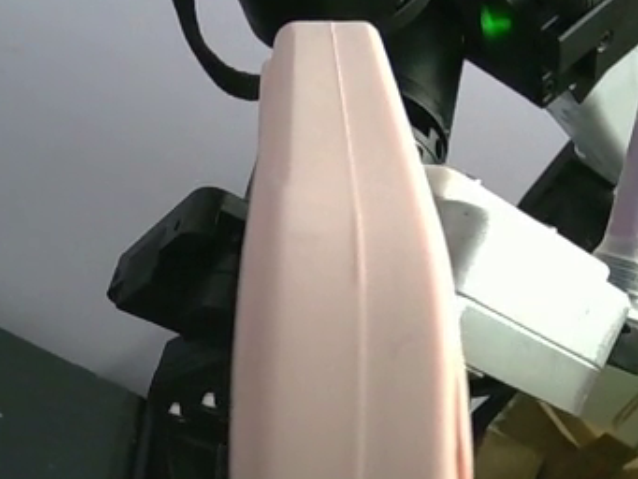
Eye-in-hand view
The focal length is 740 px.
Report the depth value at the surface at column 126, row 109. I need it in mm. Around 655 millimeters
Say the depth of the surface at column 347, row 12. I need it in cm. Around 19.1 centimeters
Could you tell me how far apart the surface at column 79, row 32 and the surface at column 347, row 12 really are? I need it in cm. Around 49.9 centimeters
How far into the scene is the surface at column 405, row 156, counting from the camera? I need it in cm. Around 6.9 centimeters
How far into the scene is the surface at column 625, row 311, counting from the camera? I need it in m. Around 0.130 meters
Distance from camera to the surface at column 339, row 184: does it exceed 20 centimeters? No
